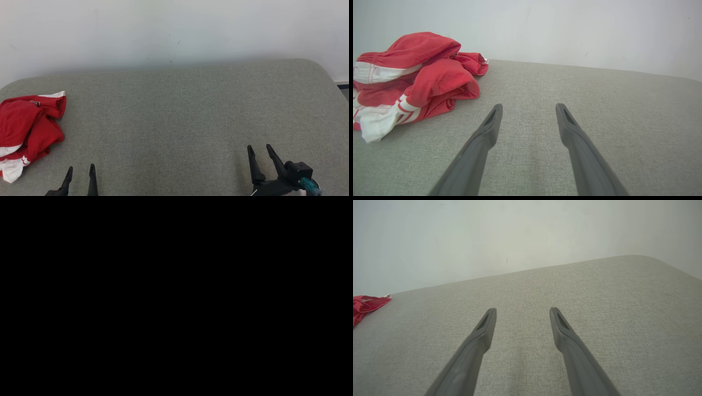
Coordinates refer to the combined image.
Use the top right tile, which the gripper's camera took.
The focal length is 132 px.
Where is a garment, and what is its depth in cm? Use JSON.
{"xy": [416, 81], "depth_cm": 15.7}
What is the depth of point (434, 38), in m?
0.200
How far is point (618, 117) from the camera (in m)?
0.243
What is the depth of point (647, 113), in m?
0.257
